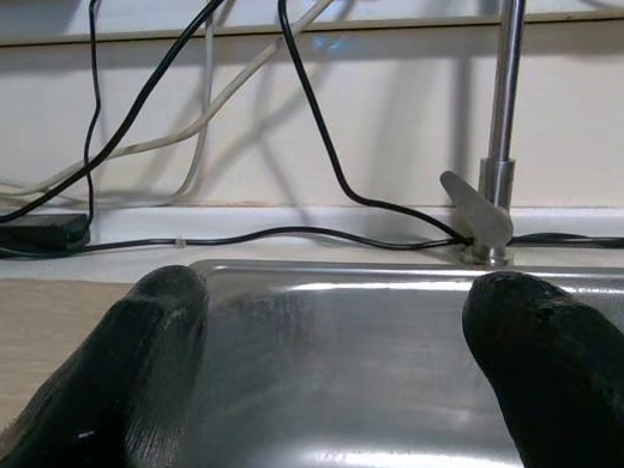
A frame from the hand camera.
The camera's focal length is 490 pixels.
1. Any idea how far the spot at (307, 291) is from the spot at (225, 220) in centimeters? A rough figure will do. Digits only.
15
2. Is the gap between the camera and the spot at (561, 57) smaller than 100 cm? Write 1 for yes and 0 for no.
1
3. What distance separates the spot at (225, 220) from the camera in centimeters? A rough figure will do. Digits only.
50
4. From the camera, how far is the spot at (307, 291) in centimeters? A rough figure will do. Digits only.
40
